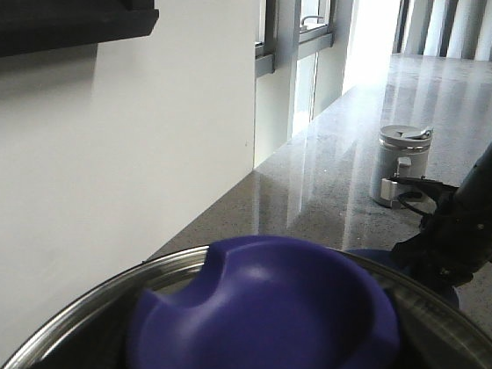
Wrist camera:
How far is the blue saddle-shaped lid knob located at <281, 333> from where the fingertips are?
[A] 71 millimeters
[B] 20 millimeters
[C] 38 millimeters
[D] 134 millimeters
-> B
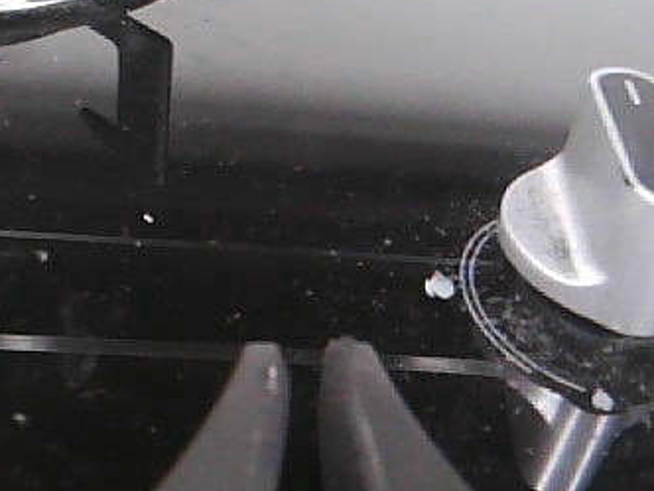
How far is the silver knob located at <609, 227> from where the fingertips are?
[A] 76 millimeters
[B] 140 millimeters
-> A
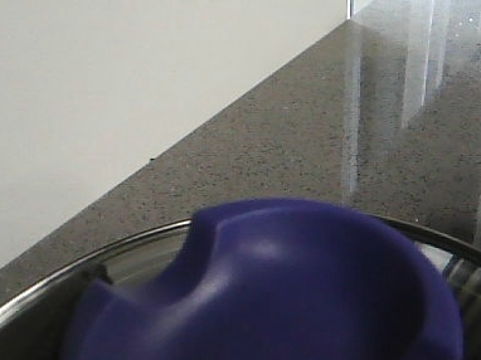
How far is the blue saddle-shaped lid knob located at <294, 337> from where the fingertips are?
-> 15 millimeters
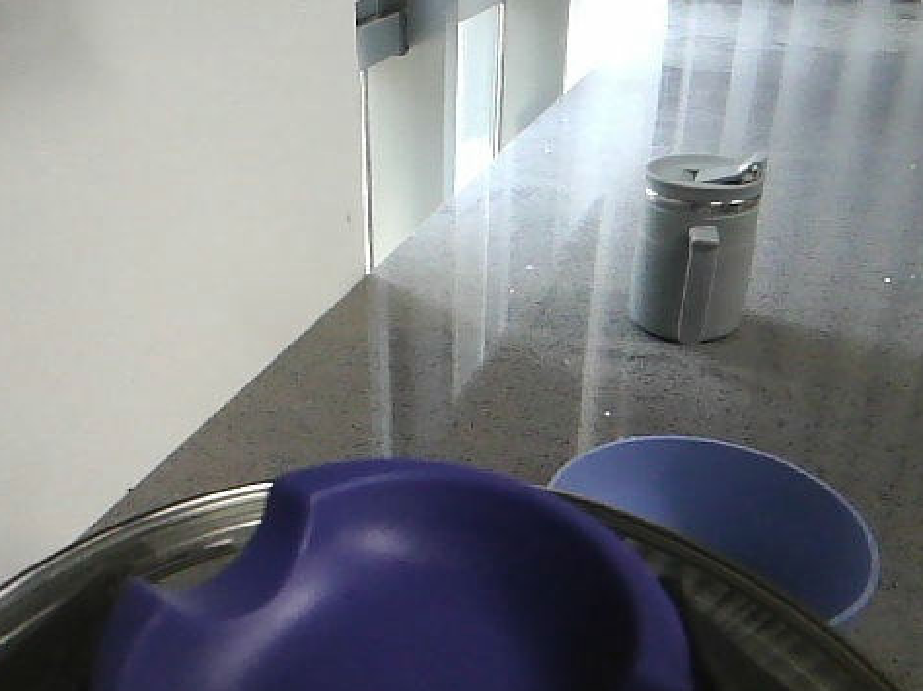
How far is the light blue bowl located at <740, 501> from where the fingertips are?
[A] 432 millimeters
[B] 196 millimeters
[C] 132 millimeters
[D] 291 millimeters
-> A
